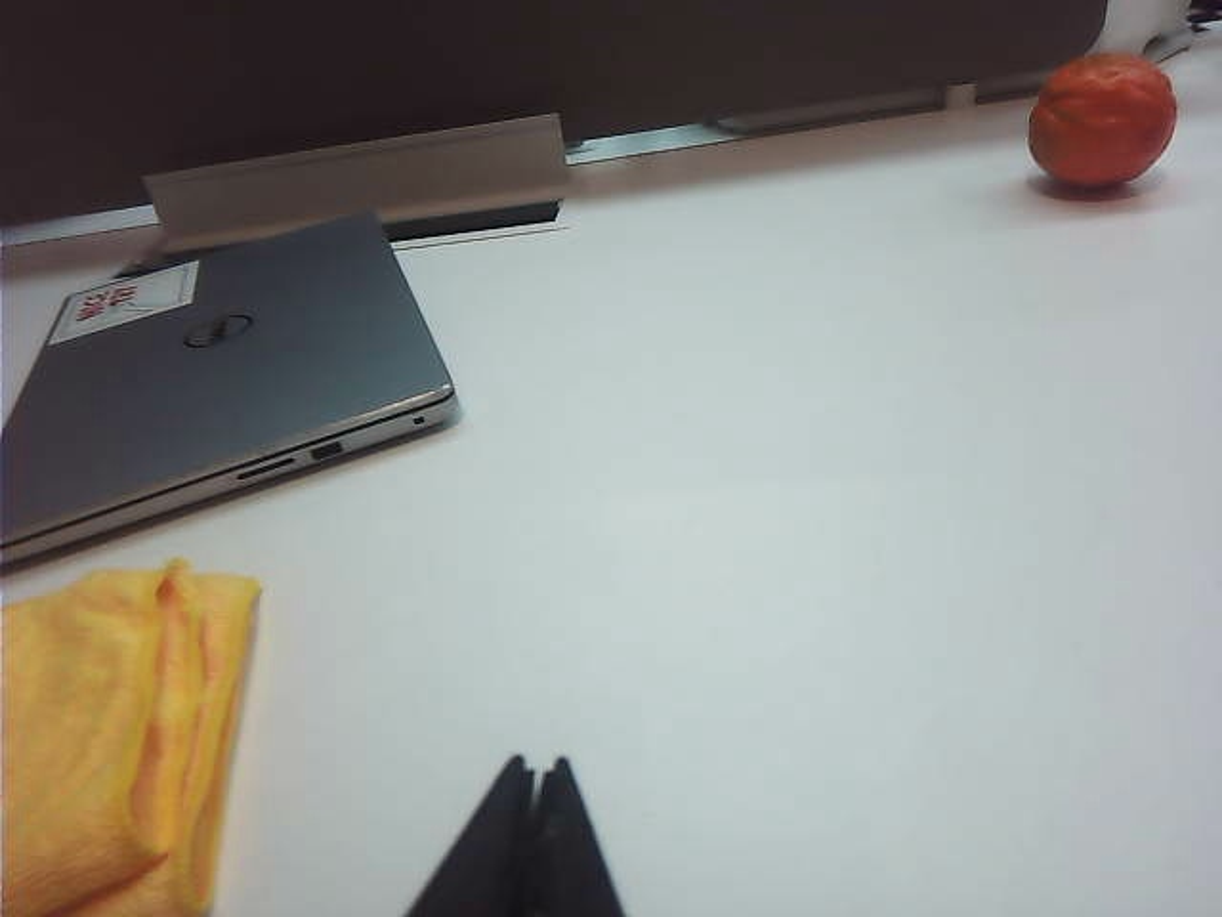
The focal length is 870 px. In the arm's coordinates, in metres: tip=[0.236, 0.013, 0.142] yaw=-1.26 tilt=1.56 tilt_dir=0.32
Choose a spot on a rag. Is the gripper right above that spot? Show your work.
Rag: at (107, 736)
Going straight down, the gripper lands: below the picture
Offset right in the picture ≈ -0.170 m
Offset up in the picture ≈ 0.115 m
Picture right, in the arm's axes = (cos(yaw), sin(yaw)) = (cos(-1.26), sin(-1.26)) = (0.306, -0.952)
Picture up, in the arm's axes = (-sin(yaw), cos(yaw)) = (0.952, 0.306)
Move = offset right · picture right + offset up · picture up = -0.170 · (0.306, -0.952) + 0.115 · (0.952, 0.306) = (0.057, 0.197) m
Goal = tip + move = (0.236, 0.013) + (0.057, 0.197) = (0.293, 0.210) m
Length of the move = √(0.057² + 0.197²) = 0.205 m
Lined up (within 0.02 m)? 0.205 ≥ 0.02, so no
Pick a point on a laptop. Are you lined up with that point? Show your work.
Laptop: at (212, 384)
Going straight down, the gripper lands: below the picture
Offset right in the picture ≈ -0.235 m
Offset up in the picture ≈ 0.347 m
Picture right, in the arm's axes = (cos(yaw), sin(yaw)) = (cos(-1.26), sin(-1.26)) = (0.306, -0.952)
Picture up, in the arm's axes = (-sin(yaw), cos(yaw)) = (0.952, 0.306)
Move = offset right · picture right + offset up · picture up = -0.235 · (0.306, -0.952) + 0.347 · (0.952, 0.306) = (0.258, 0.330) m
Goal = tip + move = (0.236, 0.013) + (0.258, 0.330) = (0.494, 0.343) m
Length of the move = √(0.258² + 0.330²) = 0.419 m
Lined up (within 0.02 m)? 0.419 ≥ 0.02, so no
